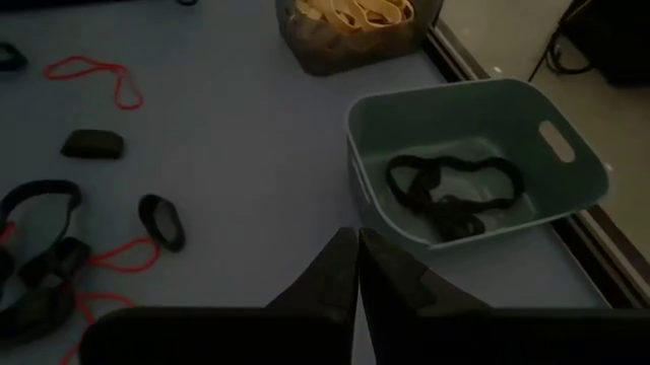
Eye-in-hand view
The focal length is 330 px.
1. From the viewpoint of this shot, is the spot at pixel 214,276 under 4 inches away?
no
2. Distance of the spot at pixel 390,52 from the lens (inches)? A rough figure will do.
17 inches
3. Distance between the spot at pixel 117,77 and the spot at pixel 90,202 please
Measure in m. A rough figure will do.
0.17 meters
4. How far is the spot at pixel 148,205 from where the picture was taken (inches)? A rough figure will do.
12 inches
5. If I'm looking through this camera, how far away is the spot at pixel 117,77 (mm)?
393 millimeters
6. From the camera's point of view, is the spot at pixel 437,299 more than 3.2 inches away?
no
